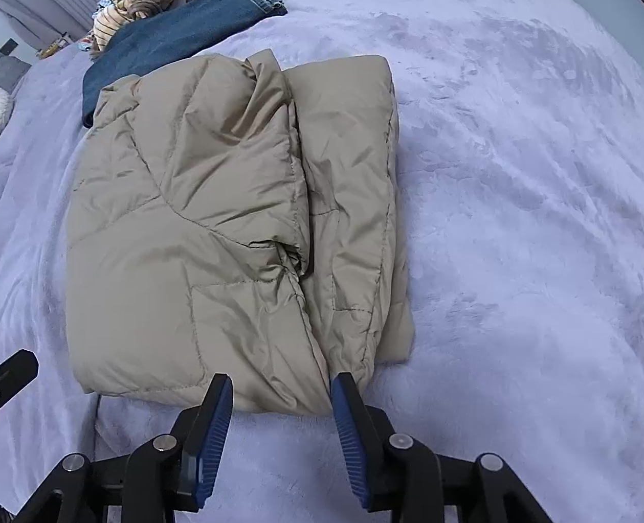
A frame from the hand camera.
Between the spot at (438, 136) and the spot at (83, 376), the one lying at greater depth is the spot at (438, 136).
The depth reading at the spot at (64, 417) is 222 mm.
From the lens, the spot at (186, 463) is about 59 mm away.
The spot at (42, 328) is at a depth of 254 mm.
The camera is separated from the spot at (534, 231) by 214 mm.
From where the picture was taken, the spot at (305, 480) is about 181 mm away.
